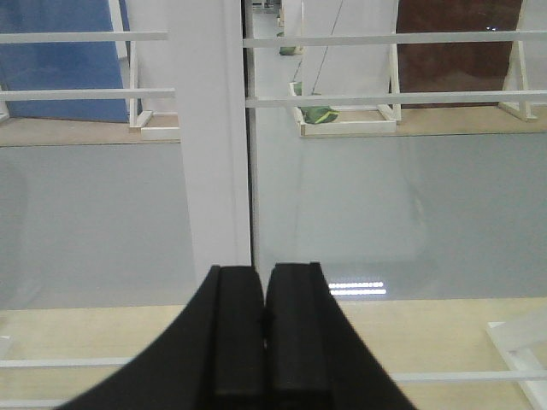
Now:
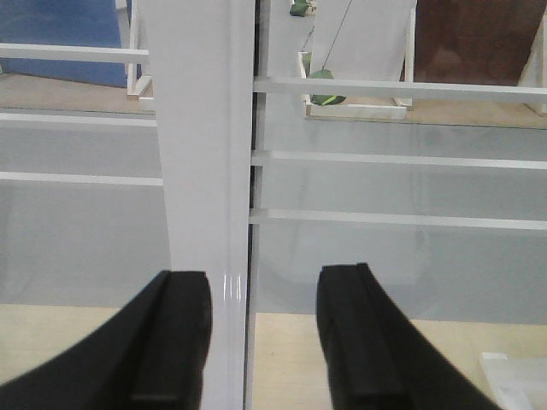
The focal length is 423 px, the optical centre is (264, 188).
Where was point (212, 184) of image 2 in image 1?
[214, 73]
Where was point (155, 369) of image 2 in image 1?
on the gripper
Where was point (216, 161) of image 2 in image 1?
[216, 50]
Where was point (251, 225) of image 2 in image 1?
[249, 113]
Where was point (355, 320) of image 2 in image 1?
on the gripper
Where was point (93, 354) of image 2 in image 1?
on the gripper
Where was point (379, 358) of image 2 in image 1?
on the gripper
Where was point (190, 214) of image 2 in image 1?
[197, 103]
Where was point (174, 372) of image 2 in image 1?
on the gripper
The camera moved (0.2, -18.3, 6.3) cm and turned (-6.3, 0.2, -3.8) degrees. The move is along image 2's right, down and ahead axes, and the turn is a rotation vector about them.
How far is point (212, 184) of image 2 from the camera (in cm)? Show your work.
In image 1: (214, 73)
Lens distortion: small
Without the rotation = (214, 73) rotated by (6.3, -0.2, 3.8) degrees = (220, 18)
Shift in y = 18 - 184 = -166 px
Pixels from centre = 18 - 188 = -170 px
Depth = (focal length * move down - pixels from centre * move ahead) / shift = (423 * (-18.3) - (-170) * 6.3) / (-166) = (-7740.9 - (-1071)) / (-166) = -6669.9 / (-166) = 40.2 cm
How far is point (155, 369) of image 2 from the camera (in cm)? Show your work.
In image 1: it moves with the camera, so can't triangulate
Estimated depth ~ 7.8 cm
